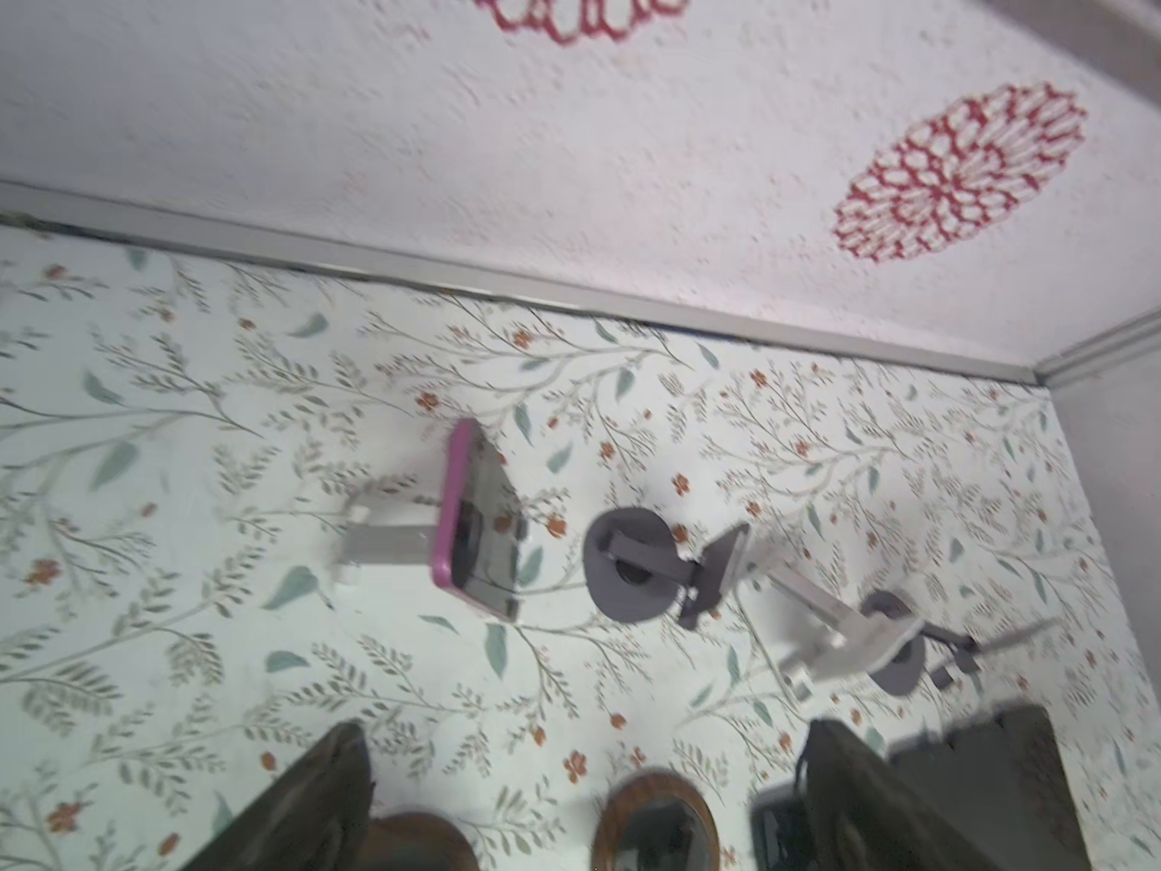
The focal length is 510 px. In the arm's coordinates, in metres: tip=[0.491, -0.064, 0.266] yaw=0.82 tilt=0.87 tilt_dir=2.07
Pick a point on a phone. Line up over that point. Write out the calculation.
Phone: at (481, 526)
Going straight down, the gripper lands at: (445, 686)
Error right in the image ≈ 0.000 m
Error up in the image ≈ 0.072 m
Image right, in the arm's axes = (cos(yaw), sin(yaw)) = (cos(0.82), sin(0.82)) = (0.682, 0.731)
Image up, in the arm's axes = (-sin(yaw), cos(yaw)) = (-0.731, 0.682)
Move = error right × image right + error up × image up = 0.000 × (0.682, 0.731) + 0.072 × (-0.731, 0.682) = (-0.053, 0.049) m
New position = tip + move = (0.491, -0.064) + (-0.053, 0.049) = (0.438, -0.015) m
Distance to move = √((-0.053)² + 0.049²) = 0.072 m
Lined up before moving (within 0.02 m)? 0.072 ≥ 0.02, so no
